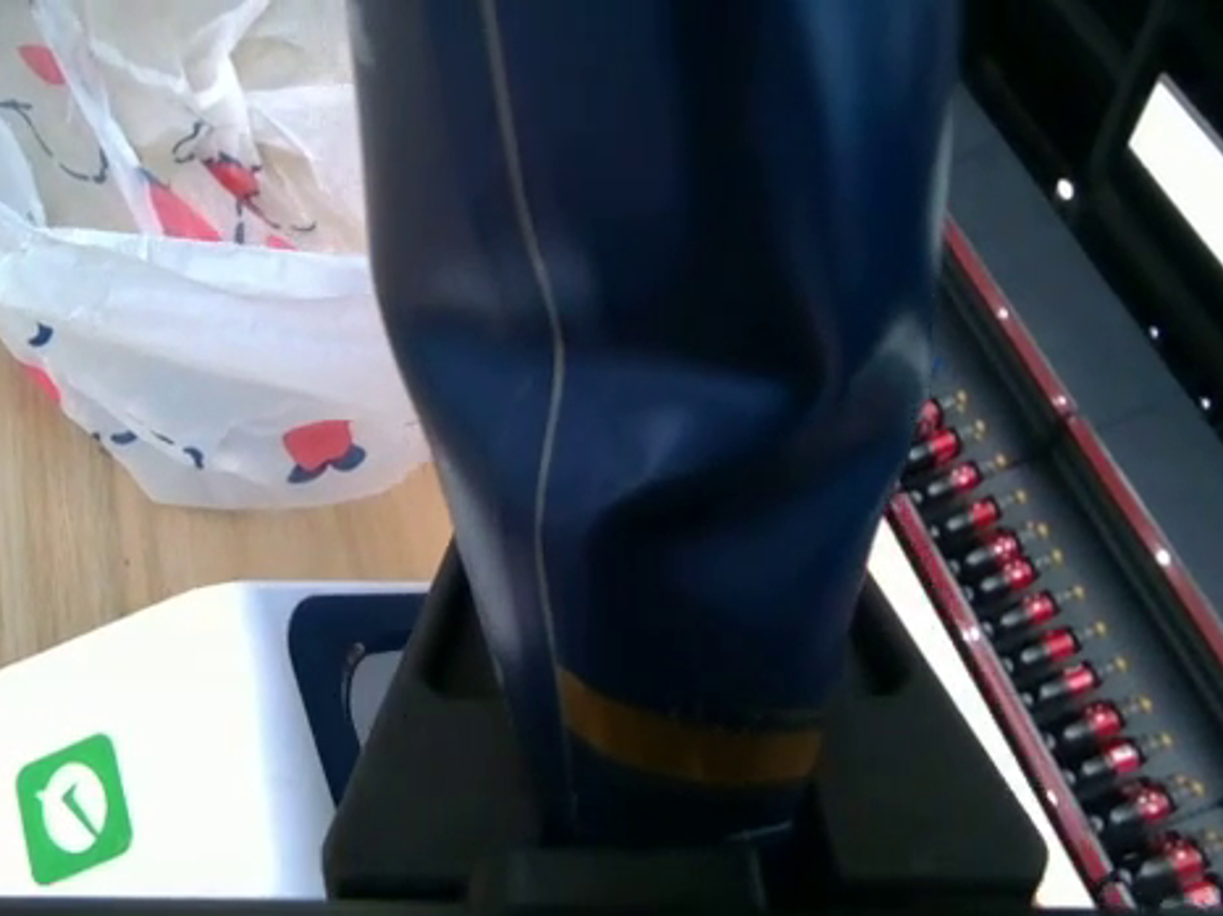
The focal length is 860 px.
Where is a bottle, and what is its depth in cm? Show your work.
Position in the image: (1119, 759)
Edges: (1075, 787), (1161, 732)
Size in pixels = √((1161 − 1075)² + (787 − 732)²) = 102 px
Physical size ≈ 25.7 cm
Depth = focal length × physical size / size in pixels = 860 × 25.7 / 102 = 216.7 cm
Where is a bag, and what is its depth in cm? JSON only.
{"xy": [93, 148], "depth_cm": 25.0}
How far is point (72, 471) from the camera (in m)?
0.190
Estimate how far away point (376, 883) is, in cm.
6.5
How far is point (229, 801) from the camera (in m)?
0.115
